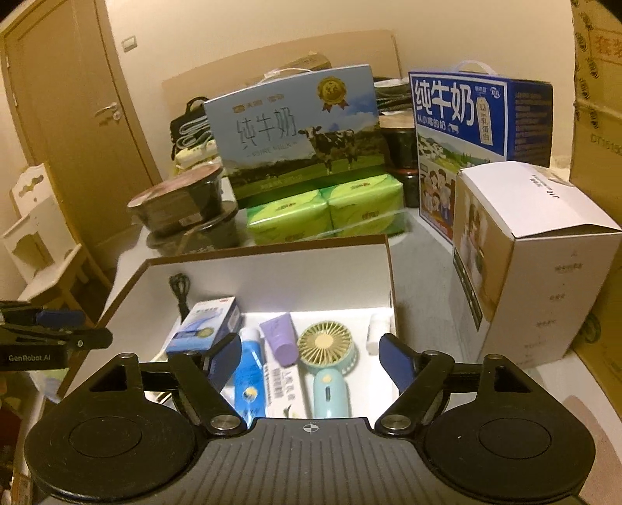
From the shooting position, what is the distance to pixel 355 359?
32.6 cm

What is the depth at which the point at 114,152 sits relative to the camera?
1.357 m

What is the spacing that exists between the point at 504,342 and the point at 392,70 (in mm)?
1732

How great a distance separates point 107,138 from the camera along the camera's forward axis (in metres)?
1.295

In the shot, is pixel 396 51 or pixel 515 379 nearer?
pixel 515 379

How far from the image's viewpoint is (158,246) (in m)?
0.521

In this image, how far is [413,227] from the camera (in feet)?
1.686

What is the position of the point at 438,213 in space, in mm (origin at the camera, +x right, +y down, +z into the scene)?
(223, -96, 463)

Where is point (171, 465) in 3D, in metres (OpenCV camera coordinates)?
(-0.026, 0.037, 0.041)

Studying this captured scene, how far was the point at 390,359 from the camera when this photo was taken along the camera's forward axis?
0.117 metres

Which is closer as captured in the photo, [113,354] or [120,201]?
[113,354]

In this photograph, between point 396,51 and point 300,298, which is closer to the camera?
point 300,298

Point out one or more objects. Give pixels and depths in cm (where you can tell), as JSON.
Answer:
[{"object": "purple tube", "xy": [280, 338], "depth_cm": 31.8}, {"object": "door", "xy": [70, 128]}, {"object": "blue-white medicine carton", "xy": [208, 324], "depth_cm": 34.0}, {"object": "white carton", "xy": [525, 253], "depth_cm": 16.4}, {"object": "small teal fan", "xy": [329, 346], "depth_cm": 30.9}, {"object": "blue tube", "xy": [249, 381], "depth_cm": 31.6}]

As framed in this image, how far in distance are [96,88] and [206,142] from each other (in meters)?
1.035

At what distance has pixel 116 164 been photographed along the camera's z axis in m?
1.404

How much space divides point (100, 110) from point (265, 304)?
5.618 ft

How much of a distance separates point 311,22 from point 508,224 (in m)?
1.639

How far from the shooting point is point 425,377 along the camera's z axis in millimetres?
76
